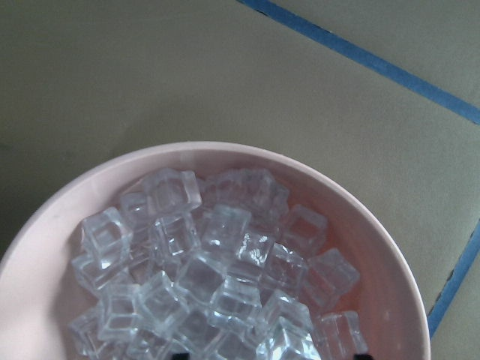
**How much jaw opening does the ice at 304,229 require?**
2.6 cm

